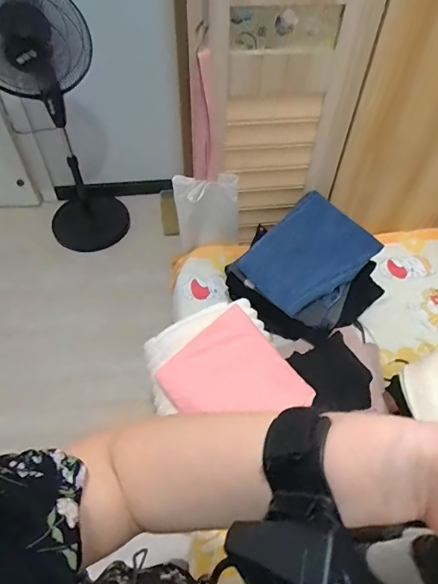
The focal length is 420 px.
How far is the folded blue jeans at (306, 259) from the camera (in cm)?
102.3
